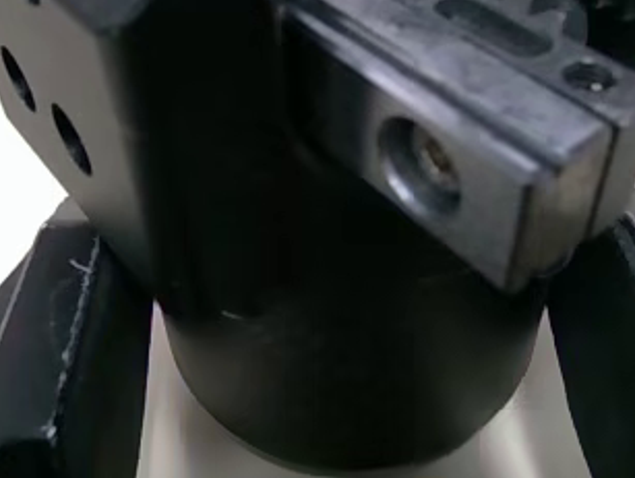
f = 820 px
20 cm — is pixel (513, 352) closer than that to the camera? Yes
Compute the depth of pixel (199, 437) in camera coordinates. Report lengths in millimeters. Approximately 104 mm
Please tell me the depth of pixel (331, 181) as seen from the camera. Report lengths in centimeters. Approximately 6.4 cm
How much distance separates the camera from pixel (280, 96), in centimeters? Approximately 5.9 cm
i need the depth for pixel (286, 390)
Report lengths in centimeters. Approximately 8.5 cm
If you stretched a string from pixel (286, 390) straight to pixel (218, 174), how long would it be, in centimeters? Approximately 3.1 cm
